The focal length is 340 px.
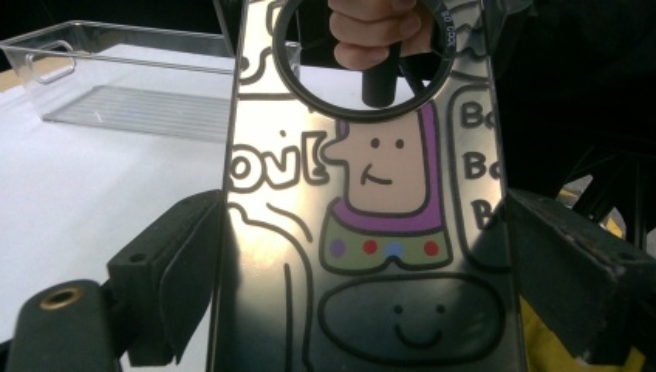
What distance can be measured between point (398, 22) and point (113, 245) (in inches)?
8.88

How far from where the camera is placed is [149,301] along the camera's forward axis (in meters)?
0.060

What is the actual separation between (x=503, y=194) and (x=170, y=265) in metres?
0.079

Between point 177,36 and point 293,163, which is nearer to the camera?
point 293,163

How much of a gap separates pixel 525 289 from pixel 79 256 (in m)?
0.246

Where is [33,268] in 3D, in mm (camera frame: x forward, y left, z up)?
(203, 180, -50)

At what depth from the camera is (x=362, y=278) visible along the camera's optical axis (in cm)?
8.0

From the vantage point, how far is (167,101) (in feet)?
1.007

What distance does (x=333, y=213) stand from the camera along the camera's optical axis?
0.277 ft

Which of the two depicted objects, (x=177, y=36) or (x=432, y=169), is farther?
(x=177, y=36)

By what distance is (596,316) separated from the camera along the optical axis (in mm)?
60

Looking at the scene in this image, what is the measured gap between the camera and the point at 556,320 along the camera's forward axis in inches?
2.78

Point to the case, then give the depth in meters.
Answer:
[372,233], 0.083 meters

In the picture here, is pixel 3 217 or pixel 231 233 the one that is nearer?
pixel 231 233

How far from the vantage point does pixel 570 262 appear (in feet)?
0.215

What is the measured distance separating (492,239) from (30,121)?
0.429m

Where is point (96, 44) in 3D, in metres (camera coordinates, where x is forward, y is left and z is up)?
(0.372, 0.259, 0.159)

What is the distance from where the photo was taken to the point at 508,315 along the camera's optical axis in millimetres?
78
